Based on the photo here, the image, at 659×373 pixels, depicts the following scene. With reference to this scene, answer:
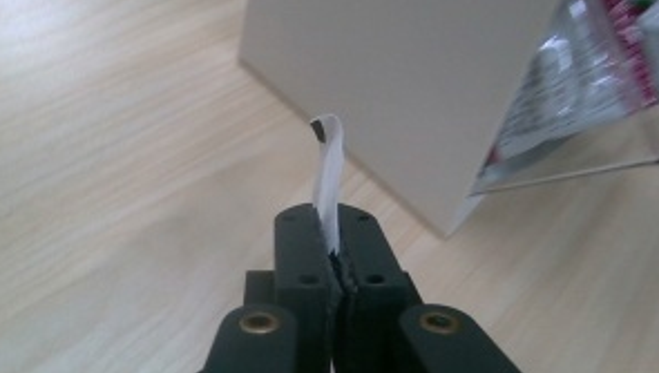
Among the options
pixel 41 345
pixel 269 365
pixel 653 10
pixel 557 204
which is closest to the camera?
pixel 269 365

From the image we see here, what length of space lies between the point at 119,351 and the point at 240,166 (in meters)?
0.085

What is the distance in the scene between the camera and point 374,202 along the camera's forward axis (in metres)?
0.205

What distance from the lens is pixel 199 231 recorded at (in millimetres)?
171

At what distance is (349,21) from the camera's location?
0.588 feet

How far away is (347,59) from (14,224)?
0.433 feet

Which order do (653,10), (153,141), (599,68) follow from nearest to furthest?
(599,68) → (153,141) → (653,10)

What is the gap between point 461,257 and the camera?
0.664 feet

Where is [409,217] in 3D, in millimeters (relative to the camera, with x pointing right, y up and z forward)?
(33, -13, 206)

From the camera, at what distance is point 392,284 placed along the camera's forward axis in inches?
3.15

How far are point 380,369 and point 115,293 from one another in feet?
0.336

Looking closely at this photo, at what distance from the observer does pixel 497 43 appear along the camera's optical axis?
15.1 cm

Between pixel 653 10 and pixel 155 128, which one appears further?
pixel 653 10

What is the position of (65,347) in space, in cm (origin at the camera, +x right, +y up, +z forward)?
(-7.8, -4.8, 13.4)

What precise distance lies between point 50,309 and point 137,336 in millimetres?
28

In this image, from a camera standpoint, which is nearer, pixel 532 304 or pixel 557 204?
pixel 532 304

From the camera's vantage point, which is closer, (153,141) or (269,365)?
(269,365)

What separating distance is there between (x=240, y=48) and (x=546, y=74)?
0.127 meters

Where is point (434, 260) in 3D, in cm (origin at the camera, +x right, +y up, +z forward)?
(4.1, -3.0, 19.7)

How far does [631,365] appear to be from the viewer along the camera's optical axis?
19.9 centimetres

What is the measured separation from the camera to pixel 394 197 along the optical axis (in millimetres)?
209

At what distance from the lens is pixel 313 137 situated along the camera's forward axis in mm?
216

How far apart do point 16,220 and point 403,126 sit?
14.0cm
